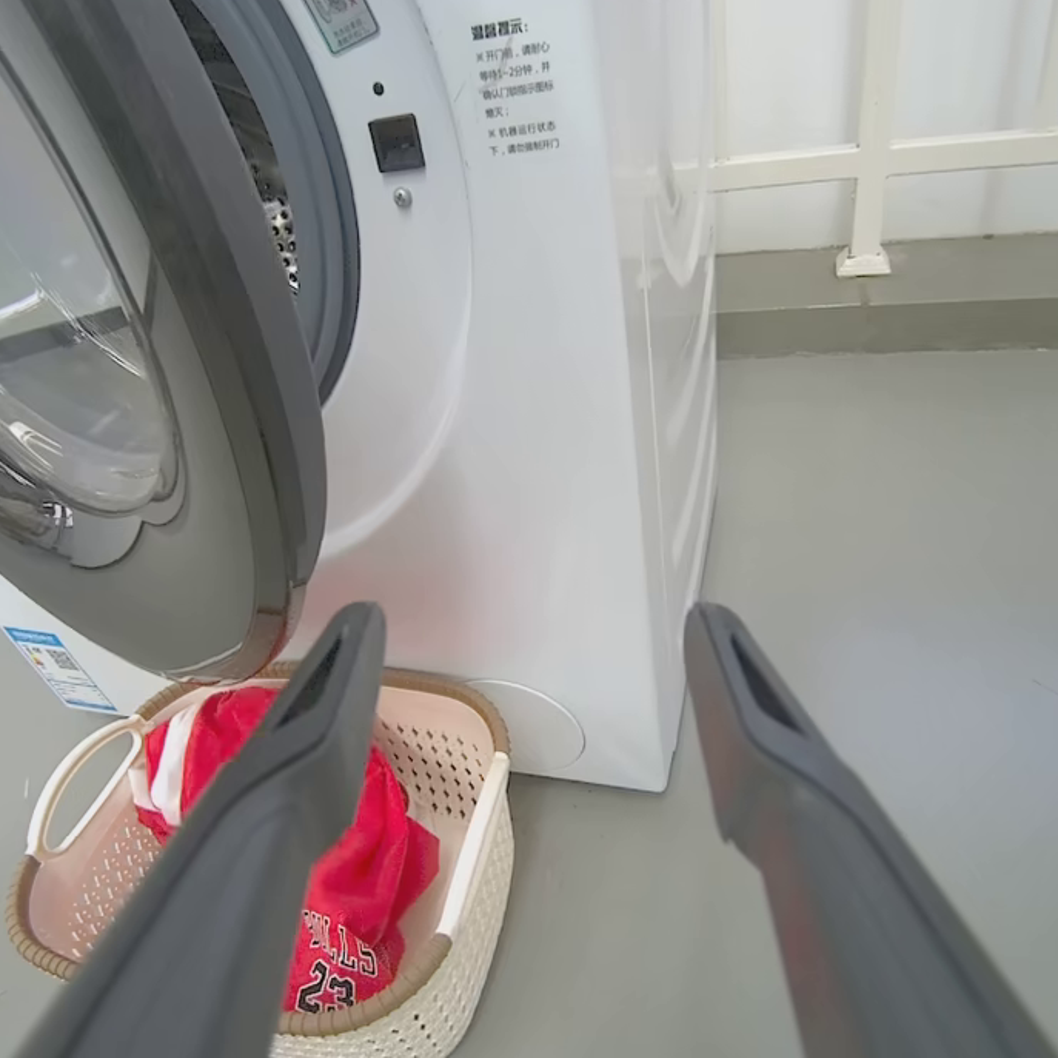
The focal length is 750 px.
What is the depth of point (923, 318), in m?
1.08
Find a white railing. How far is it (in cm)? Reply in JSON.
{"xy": [960, 154], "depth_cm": 110.6}
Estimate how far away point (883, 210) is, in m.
1.16
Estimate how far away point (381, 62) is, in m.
0.33
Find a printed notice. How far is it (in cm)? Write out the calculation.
Position in the image: (515, 54)
Opposite edges: (476, 91), (555, 84)
Span in the image = √((555 − 476)² + (91 − 84)²) = 79 px
Real span ≈ 3.3 cm
Depth = focal length × real span / span in the image = 750 × 3.3 / 79 = 31.3 cm
